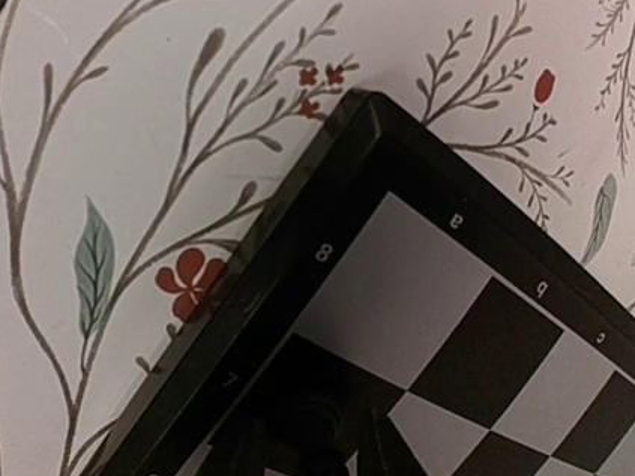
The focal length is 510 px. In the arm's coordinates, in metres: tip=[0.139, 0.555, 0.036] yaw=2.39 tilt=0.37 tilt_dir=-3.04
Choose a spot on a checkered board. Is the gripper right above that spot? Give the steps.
Checkered board: at (544, 440)
Where the gripper would land: (308, 436)
Gap right in the image: about 0.069 m
Gap up in the image: about -0.029 m
Image right, in the arm's axes = (cos(yaw), sin(yaw)) = (cos(2.39), sin(2.39)) = (-0.731, 0.683)
Image up, in the arm's axes = (-sin(yaw), cos(yaw)) = (-0.683, -0.731)
Move = gap right * image right + gap up * image up = 0.069 * (-0.731, 0.683) + (-0.029) * (-0.683, -0.731) = (-0.031, 0.068) m
Target = tip + move = (0.139, 0.555) + (-0.031, 0.068) = (0.108, 0.623) m
Length of the move = sqrt((-0.031)^2 + 0.068^2) = 0.075 m
Lined up (within 0.02 m)? 0.075 >= 0.02, so no
